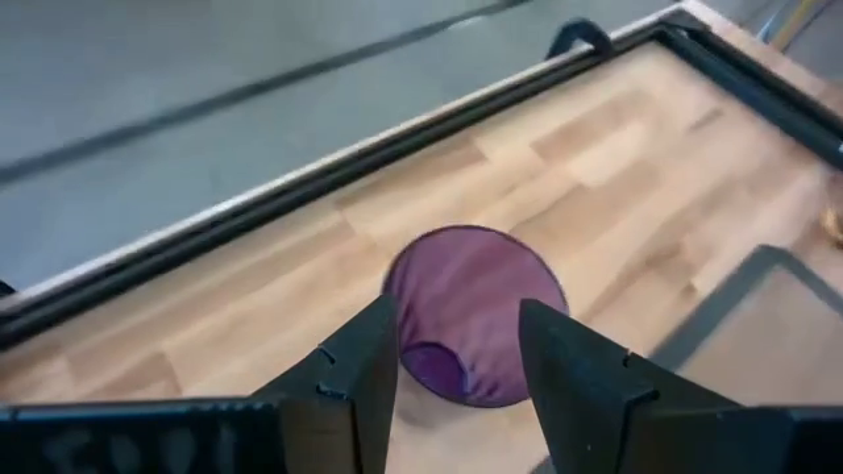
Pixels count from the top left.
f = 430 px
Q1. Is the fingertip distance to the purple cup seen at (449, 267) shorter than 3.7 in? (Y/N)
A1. N

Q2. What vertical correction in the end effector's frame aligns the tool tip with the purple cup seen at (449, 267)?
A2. down by 1.9 in

